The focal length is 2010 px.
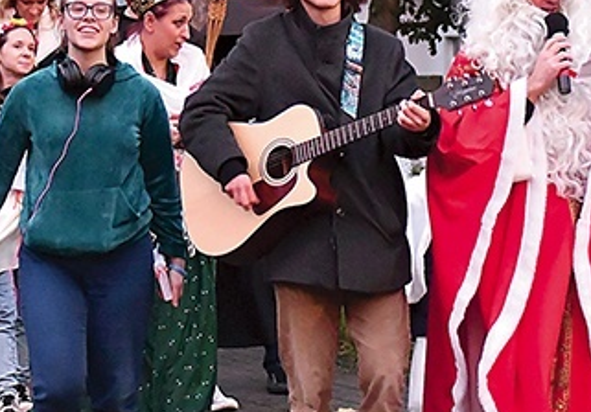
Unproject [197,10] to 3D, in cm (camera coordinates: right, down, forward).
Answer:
(-60, -121, 1230)

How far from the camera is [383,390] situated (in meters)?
6.18

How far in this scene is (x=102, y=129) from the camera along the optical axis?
644 centimetres

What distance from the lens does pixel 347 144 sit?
6108 millimetres

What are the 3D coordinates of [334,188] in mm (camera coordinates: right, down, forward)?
(119, -54, 6183)

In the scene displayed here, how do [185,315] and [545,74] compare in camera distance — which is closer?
[545,74]

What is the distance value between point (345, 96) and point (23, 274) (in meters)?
1.20

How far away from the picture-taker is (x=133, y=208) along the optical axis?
255 inches

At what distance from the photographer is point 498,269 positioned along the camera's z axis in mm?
6200

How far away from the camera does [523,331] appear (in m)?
6.16

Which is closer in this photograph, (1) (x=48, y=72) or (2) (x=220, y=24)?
(1) (x=48, y=72)

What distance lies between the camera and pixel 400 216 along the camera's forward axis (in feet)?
20.5

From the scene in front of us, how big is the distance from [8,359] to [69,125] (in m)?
2.52

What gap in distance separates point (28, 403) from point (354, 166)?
3.01 meters

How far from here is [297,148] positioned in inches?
241

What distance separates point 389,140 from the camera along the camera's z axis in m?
6.08

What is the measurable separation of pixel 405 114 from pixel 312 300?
743 millimetres

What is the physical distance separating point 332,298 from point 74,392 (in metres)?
0.88

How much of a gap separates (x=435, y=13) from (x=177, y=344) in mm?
9030

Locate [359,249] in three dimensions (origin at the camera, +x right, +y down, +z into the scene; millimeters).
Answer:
(196, 132, 6133)
